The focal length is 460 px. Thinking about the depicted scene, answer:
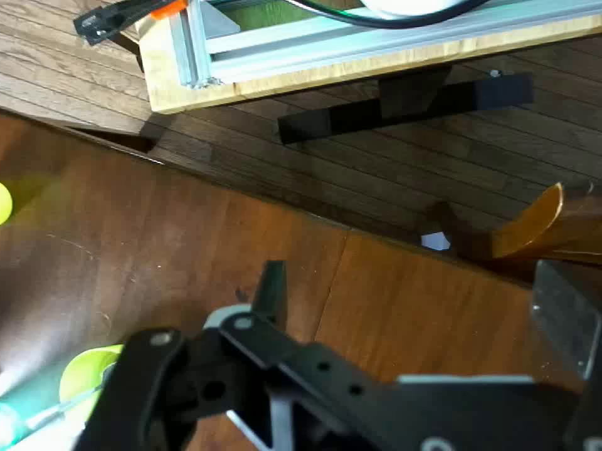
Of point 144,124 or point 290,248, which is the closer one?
point 290,248

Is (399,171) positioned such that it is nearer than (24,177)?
No

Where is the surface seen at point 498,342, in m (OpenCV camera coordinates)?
(0.217, 0.128, 0.493)

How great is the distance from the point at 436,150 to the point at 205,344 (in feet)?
4.230

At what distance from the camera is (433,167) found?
131.7 cm

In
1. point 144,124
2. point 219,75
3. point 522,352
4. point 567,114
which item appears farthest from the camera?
point 144,124

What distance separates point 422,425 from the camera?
73 millimetres

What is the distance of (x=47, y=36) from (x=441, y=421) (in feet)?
5.700

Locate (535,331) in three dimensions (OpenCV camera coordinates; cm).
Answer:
(25.3, 11.5, 48.5)

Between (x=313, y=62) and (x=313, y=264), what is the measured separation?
26.8 cm

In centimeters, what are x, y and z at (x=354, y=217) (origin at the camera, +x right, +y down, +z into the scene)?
(16.2, -2.5, 137.3)

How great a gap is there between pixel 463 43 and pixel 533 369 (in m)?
0.391

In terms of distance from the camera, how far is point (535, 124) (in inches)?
49.35

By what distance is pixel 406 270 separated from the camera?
507 mm

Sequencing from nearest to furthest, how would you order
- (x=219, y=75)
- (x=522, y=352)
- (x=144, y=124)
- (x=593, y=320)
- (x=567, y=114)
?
(x=593, y=320), (x=522, y=352), (x=219, y=75), (x=567, y=114), (x=144, y=124)

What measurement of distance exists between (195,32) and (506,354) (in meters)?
0.541

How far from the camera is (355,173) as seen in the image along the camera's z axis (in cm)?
136.1

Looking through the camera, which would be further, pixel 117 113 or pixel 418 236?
pixel 117 113

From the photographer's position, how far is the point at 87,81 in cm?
147.0

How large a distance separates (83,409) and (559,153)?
126.8 cm

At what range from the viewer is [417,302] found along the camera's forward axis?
507 millimetres

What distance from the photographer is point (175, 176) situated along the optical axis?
554mm

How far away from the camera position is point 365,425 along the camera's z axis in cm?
7.4
